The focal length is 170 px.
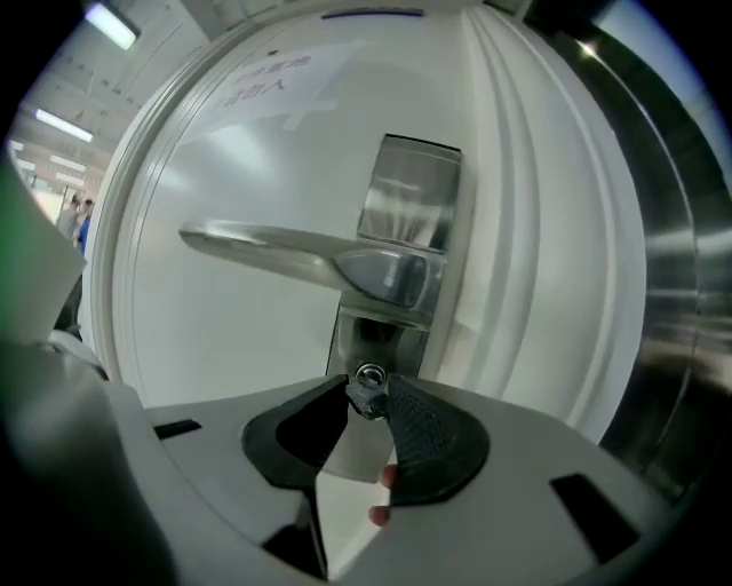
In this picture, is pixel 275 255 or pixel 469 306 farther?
pixel 469 306

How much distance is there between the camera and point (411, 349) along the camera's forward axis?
0.373ft

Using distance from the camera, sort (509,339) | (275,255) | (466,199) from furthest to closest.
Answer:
(466,199)
(509,339)
(275,255)

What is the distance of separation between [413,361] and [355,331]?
0.151 ft

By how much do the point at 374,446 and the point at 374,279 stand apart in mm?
145

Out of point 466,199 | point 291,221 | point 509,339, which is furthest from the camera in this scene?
point 291,221

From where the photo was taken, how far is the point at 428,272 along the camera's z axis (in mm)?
70

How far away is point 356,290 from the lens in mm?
65

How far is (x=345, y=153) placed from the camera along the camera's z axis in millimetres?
128

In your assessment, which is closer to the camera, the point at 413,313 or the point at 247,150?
the point at 413,313

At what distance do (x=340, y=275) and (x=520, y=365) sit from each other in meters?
0.121

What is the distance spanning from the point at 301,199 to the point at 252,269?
0.247 feet

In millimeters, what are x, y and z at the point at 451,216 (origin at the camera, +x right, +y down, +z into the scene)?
(61, -55, 113)

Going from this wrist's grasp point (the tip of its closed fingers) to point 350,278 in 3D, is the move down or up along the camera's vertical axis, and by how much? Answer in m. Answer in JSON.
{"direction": "up", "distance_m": 0.058}

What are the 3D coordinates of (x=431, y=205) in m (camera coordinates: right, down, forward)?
(0.047, -0.063, 0.115)

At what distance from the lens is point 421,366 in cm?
11.9

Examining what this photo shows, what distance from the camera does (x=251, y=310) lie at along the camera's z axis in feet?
0.454

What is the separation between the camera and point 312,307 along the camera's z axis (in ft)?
0.434

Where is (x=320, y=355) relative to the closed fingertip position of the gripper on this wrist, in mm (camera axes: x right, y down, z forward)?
(-30, -2, 26)

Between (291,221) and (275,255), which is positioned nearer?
(275,255)

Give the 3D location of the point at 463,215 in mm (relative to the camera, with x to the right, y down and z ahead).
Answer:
(73, -58, 115)

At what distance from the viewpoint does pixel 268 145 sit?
0.444 feet

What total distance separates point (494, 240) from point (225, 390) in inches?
10.97

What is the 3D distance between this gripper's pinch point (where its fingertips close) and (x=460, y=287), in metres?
0.095

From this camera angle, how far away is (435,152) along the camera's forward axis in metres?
0.114

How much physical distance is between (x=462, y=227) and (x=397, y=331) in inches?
3.59

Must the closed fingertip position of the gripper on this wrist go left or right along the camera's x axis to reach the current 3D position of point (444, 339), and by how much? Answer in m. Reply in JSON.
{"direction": "right", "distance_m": 0.064}
